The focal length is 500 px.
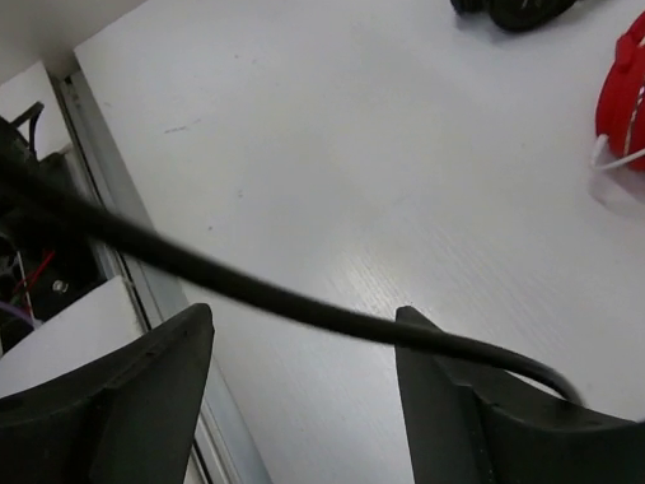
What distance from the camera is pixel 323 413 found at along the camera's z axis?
12.92 inches

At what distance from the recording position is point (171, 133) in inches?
20.29

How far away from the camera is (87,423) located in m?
0.071

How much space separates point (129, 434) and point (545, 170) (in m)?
0.358

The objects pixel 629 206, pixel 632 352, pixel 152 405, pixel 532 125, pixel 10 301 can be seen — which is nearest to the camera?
pixel 152 405

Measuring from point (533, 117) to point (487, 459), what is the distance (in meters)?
0.383

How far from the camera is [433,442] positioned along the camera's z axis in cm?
9.8

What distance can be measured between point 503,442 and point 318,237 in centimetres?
33.9

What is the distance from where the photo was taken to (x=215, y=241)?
42.8cm

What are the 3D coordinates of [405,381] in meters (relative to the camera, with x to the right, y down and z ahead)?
(0.022, 0.036, 0.130)

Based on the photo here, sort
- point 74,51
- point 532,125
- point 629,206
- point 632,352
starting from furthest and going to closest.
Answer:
point 74,51, point 532,125, point 629,206, point 632,352

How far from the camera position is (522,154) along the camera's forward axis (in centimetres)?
38.3

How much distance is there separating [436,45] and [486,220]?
197 mm

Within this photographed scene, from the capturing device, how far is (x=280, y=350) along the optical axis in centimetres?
36.0

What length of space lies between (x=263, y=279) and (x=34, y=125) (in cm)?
33.6

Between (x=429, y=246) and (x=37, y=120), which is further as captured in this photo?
(x=37, y=120)

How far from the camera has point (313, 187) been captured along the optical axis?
425 millimetres

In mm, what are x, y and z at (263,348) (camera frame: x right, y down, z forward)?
(-43, 78, 364)

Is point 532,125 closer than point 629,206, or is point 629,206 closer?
point 629,206

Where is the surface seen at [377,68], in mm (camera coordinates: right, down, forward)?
(52, -164, 475)

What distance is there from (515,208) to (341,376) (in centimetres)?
17.4

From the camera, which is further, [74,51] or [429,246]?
[74,51]

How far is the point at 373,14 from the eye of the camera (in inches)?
20.29
